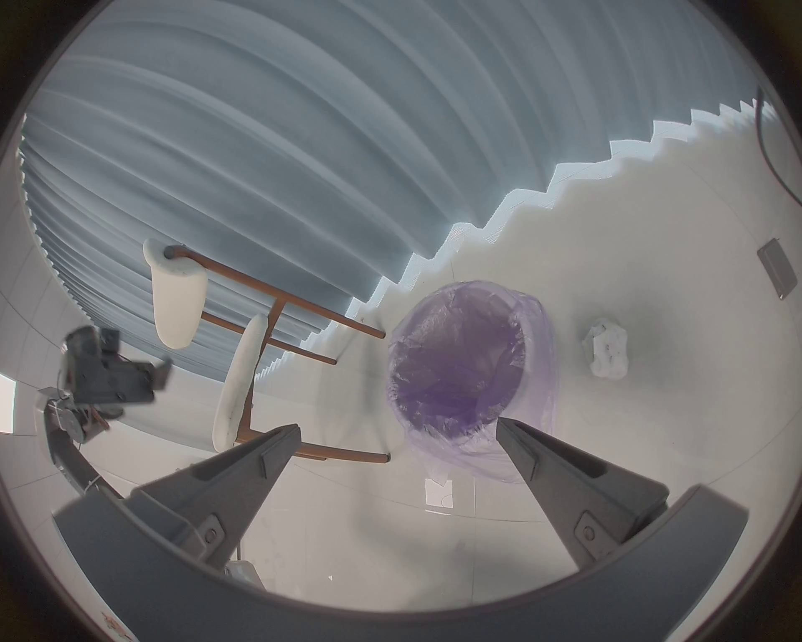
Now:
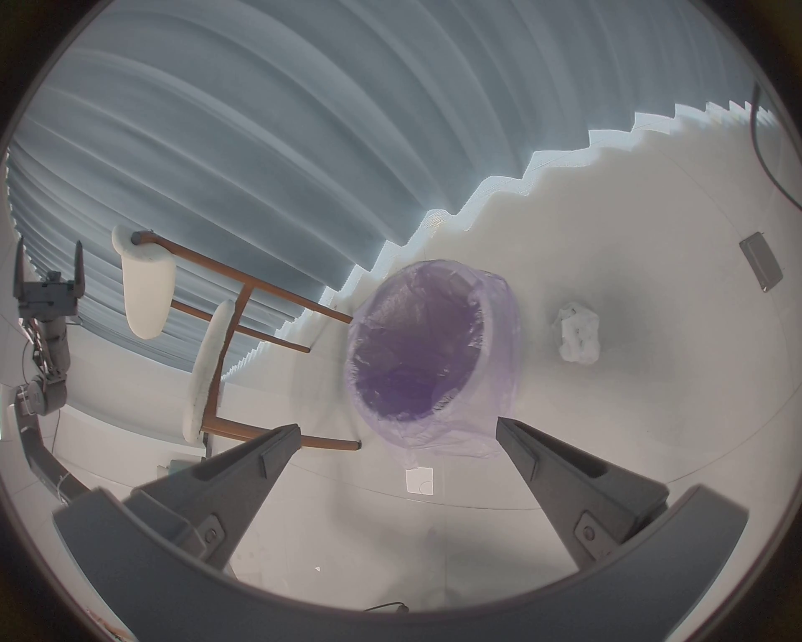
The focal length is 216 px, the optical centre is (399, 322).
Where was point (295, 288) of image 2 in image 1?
[325, 301]
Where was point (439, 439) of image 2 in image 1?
[480, 455]
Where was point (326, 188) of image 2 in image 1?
[354, 205]
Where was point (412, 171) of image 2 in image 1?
[439, 187]
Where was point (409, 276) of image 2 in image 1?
[447, 297]
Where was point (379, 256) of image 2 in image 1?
[406, 268]
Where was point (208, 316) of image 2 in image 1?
[241, 329]
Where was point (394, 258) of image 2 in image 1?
[421, 270]
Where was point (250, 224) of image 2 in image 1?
[280, 239]
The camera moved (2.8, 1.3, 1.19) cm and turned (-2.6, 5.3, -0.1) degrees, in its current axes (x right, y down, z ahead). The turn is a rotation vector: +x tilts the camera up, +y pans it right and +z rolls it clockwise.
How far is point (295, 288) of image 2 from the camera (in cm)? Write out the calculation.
Same point in image 1: (325, 301)
Lens distortion: small
With the camera's turn undone = (325, 301) rotated by (2.6, -5.3, 0.1) degrees = (301, 290)
Shift in x = 301 - 295 = 6 px, too small to triangulate
Estimated depth: about 92.5 cm
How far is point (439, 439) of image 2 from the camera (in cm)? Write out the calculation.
Same point in image 1: (480, 455)
Lens distortion: too large to triangulate
Estimated depth: about 21.3 cm
